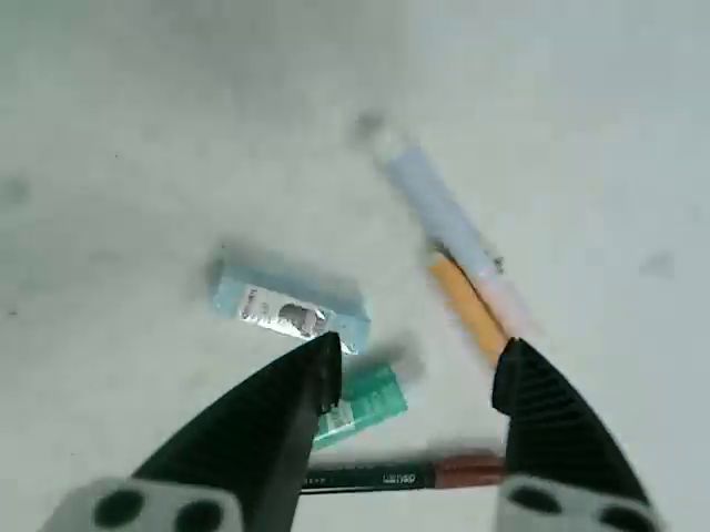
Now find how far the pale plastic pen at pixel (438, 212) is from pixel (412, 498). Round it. 15 centimeters
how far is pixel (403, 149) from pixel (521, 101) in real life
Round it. 5 centimeters
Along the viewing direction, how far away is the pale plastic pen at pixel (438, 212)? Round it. 21 centimeters
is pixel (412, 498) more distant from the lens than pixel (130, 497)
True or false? true
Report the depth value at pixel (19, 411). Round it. 19 centimeters
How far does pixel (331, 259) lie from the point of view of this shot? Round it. 20 centimeters
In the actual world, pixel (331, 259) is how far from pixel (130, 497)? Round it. 13 centimeters
